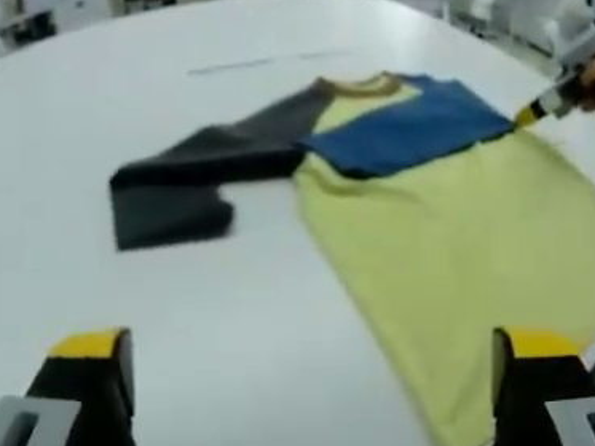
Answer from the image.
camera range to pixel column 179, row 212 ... 26 cm
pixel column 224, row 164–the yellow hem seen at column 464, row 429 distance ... 27 cm
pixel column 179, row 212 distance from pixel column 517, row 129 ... 42 cm
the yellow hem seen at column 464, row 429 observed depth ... 16 cm
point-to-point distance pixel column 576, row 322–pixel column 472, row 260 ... 11 cm
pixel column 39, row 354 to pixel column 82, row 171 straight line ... 20 cm
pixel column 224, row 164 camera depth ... 29 cm
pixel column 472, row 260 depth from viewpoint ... 24 cm
